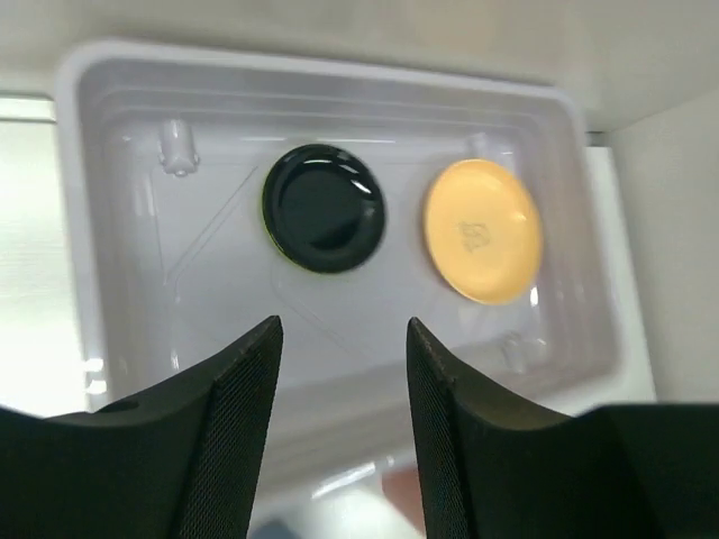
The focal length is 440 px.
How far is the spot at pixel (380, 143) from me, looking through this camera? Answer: 565 mm.
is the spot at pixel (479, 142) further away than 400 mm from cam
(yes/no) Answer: yes
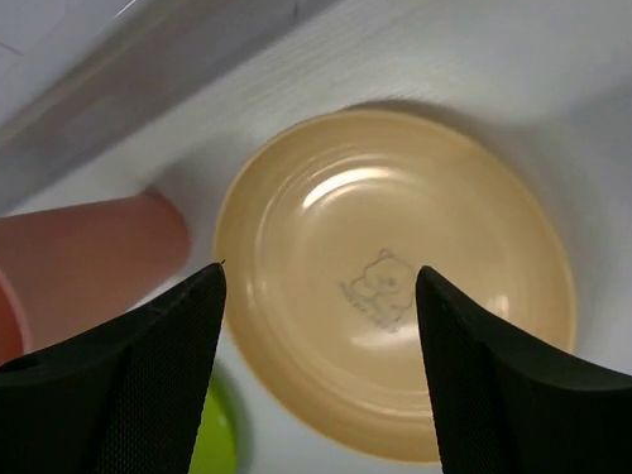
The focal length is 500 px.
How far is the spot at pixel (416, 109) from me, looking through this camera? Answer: 243 mm.
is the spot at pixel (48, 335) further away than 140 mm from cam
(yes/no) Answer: yes
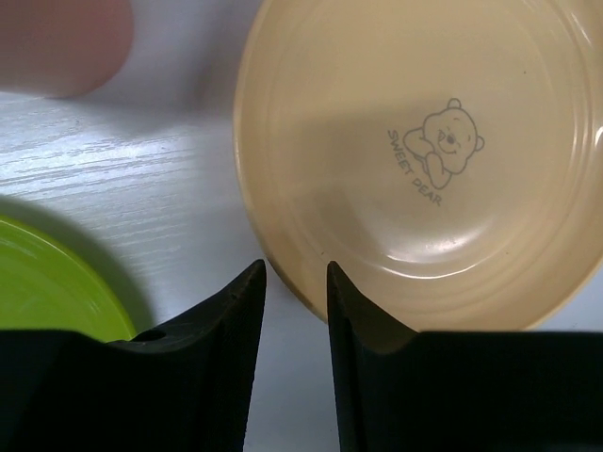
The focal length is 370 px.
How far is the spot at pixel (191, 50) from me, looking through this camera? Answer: 149 mm.
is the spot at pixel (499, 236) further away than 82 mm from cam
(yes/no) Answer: yes
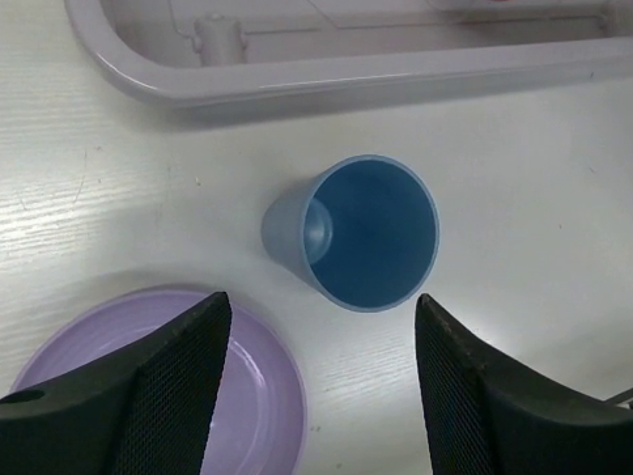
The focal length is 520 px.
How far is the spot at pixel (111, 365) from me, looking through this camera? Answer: 94 mm.
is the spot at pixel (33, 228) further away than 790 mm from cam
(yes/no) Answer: no
